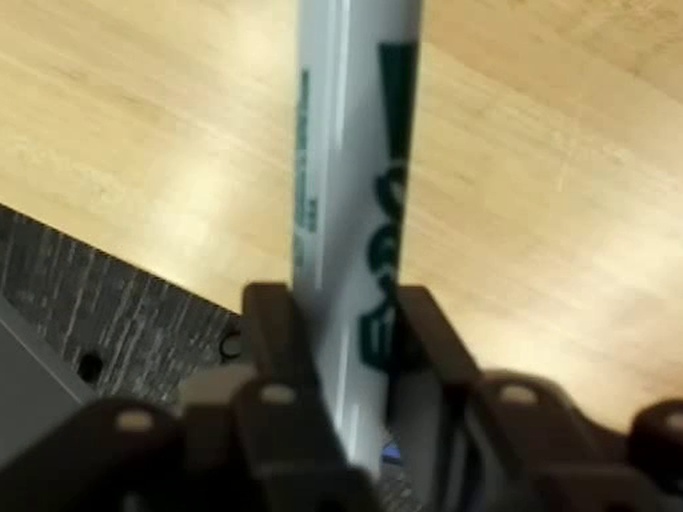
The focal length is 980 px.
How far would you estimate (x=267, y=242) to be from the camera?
0.441 metres

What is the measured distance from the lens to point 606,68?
0.361m

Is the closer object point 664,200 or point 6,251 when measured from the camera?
point 664,200

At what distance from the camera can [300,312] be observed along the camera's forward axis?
0.157m

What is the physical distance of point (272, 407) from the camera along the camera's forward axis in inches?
4.91

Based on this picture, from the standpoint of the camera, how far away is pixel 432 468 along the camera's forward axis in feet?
0.488

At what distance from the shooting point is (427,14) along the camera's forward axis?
348mm

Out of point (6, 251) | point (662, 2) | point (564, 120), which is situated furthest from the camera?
point (6, 251)

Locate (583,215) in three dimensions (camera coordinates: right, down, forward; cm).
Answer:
(9.4, -1.6, 41.4)

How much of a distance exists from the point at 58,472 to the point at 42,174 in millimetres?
339

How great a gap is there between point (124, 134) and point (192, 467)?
0.987ft

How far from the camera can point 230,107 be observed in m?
0.384

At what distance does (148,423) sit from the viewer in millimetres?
116

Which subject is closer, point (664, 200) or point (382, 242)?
point (382, 242)

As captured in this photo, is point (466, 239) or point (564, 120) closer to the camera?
point (564, 120)

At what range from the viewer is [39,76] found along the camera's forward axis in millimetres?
380

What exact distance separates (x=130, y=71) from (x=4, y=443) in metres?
1.275

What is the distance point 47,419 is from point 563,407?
1591mm

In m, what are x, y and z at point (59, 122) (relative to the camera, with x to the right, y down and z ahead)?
(-0.118, -0.057, 0.398)

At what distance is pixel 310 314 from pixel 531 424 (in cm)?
4.3

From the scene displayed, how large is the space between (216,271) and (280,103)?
0.357 feet

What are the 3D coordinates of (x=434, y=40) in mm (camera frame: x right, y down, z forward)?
(31, -76, 356)

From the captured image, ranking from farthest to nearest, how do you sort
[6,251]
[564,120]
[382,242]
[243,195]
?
[6,251], [243,195], [564,120], [382,242]
